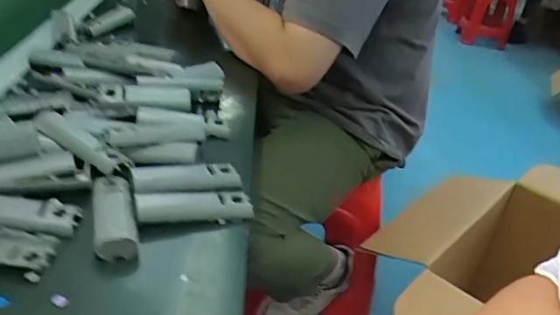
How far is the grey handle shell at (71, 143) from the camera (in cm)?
50.1
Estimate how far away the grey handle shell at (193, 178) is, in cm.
49.6
